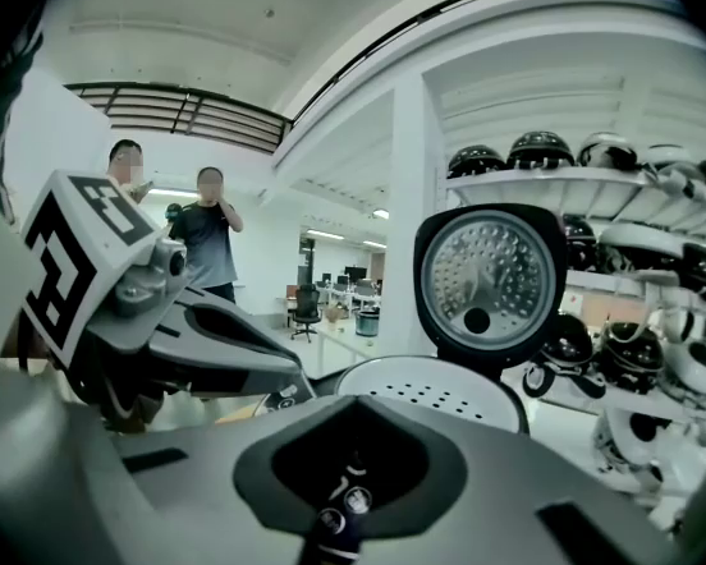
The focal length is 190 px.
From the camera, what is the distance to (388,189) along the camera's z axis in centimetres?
311.1

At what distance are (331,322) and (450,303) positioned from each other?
168.2 centimetres

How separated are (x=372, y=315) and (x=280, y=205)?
3.416 metres

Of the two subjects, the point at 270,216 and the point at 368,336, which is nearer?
the point at 368,336

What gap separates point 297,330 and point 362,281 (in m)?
2.453

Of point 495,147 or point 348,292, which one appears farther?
point 348,292

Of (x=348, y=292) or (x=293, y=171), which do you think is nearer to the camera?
(x=293, y=171)

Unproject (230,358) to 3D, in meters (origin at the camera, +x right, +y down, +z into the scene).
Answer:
(-0.071, 0.043, 0.096)

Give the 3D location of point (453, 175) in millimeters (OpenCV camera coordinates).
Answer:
(492, -540, 836)

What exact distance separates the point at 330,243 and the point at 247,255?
103.64 inches

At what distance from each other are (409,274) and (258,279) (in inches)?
144.68

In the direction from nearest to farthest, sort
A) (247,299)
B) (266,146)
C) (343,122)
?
1. (343,122)
2. (266,146)
3. (247,299)

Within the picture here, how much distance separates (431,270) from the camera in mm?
354

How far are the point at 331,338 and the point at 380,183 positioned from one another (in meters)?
2.517

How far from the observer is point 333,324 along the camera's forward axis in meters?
1.936

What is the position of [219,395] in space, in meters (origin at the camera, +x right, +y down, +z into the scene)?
(-0.079, 0.065, 0.090)

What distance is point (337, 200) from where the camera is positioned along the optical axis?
11.177ft

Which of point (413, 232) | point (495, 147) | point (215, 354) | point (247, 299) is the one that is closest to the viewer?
point (215, 354)

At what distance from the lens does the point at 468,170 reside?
2.508 feet

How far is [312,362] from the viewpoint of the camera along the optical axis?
2695 mm

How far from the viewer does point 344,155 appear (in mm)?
2225

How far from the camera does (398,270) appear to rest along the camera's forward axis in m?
0.957

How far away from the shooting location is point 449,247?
324 mm
